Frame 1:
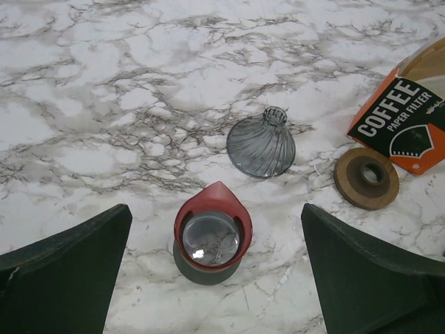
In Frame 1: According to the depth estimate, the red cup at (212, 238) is 29cm from the camera.
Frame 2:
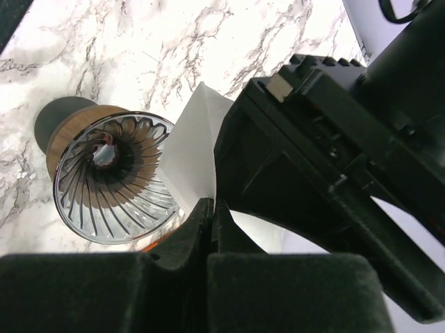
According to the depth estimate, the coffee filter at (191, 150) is 16cm from the camera.
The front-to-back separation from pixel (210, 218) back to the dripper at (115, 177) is 16cm.
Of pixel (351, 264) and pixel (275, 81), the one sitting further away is pixel (275, 81).
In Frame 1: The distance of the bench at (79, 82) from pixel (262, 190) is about 34cm.
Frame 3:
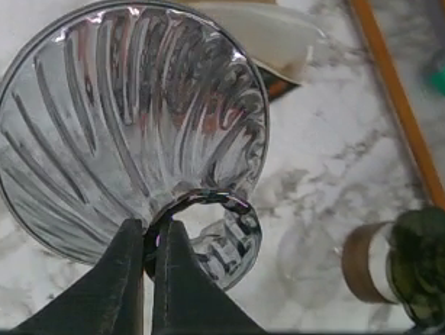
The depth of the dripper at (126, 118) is 18cm.
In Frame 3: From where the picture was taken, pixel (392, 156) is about 68cm away.
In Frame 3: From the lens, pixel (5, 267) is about 41cm away.
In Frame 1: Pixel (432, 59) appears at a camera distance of 35cm.
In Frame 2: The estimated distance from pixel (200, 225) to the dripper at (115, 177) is 20cm.
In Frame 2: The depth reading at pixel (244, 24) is 47cm.
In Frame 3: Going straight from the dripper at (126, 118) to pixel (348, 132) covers 49cm.
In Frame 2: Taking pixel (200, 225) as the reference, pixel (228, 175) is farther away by 4cm.
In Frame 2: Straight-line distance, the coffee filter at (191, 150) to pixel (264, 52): 44cm.
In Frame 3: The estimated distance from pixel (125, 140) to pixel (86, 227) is 3cm.
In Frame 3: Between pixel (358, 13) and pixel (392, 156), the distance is 17cm.
